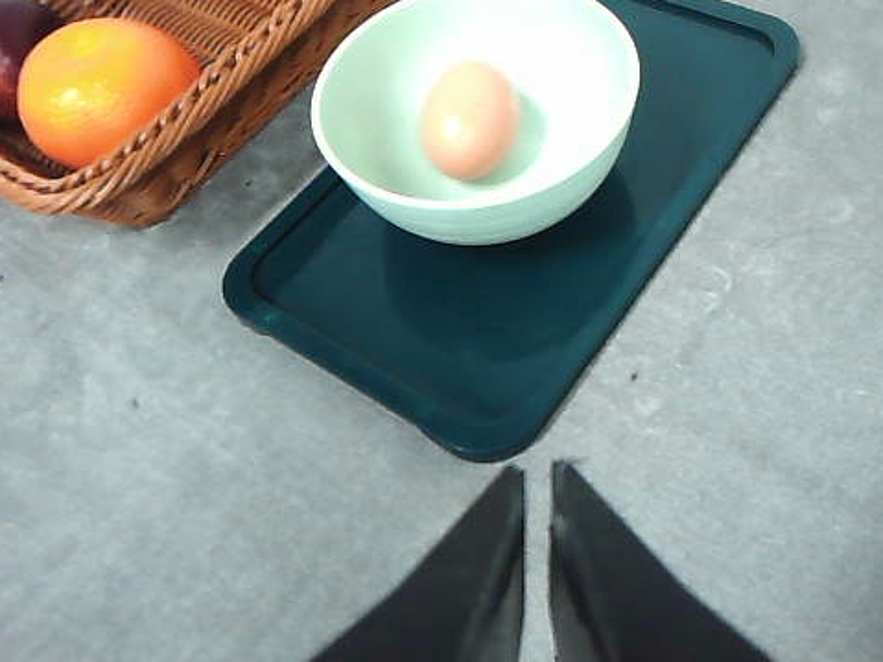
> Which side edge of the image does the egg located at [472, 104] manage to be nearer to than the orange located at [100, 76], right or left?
right
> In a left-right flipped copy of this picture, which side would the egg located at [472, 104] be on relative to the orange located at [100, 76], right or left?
left
